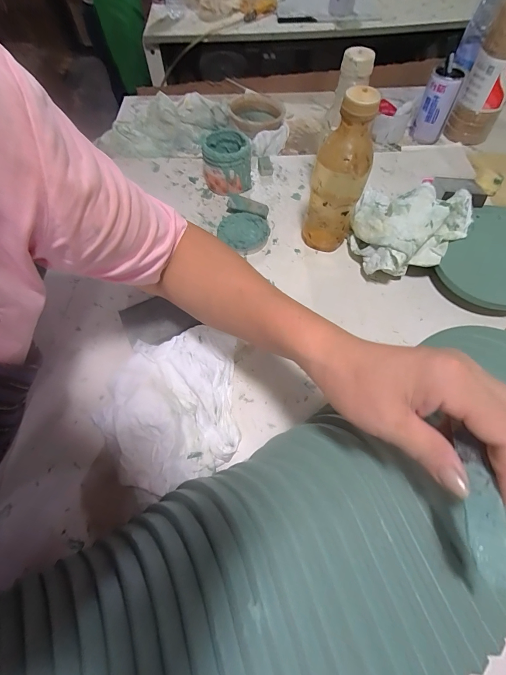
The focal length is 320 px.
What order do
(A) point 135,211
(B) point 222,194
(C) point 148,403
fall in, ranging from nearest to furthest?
(A) point 135,211
(C) point 148,403
(B) point 222,194

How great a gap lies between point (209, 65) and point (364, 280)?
3.904 feet

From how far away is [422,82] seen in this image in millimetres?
795

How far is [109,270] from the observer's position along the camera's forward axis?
276 millimetres

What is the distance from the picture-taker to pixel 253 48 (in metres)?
1.098

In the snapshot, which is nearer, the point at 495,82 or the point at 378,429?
the point at 378,429

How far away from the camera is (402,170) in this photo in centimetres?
62.9

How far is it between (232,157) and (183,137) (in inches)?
8.28

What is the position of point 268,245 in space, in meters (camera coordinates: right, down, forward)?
(0.026, -0.154, 0.529)

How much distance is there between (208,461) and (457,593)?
23.1cm

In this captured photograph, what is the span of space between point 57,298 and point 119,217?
11.71 inches

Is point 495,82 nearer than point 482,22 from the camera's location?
Yes

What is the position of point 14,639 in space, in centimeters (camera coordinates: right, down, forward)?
(-15.5, 19.6, 20.7)

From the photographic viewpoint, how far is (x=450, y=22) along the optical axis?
0.995m

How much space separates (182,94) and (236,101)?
0.170m

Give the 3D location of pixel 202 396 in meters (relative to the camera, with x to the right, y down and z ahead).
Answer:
(-0.058, 0.068, 0.370)

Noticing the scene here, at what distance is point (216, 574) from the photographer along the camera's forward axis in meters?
0.208

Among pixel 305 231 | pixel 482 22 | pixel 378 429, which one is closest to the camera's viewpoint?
pixel 378 429

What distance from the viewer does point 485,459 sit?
179mm

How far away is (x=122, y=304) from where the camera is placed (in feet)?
1.546

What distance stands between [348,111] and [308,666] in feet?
1.562

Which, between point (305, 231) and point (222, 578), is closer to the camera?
point (222, 578)

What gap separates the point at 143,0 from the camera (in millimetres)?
1531
